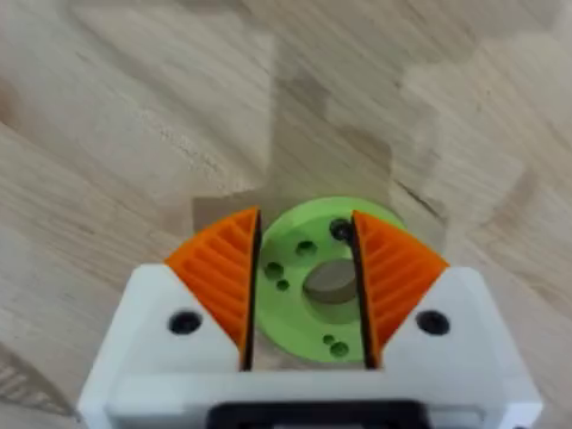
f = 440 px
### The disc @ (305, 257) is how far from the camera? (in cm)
20.8

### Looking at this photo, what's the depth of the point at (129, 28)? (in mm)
186

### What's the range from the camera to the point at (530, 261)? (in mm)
230

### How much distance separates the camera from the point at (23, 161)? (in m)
0.207

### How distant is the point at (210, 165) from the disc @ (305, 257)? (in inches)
2.5

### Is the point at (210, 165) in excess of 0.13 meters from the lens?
Yes.

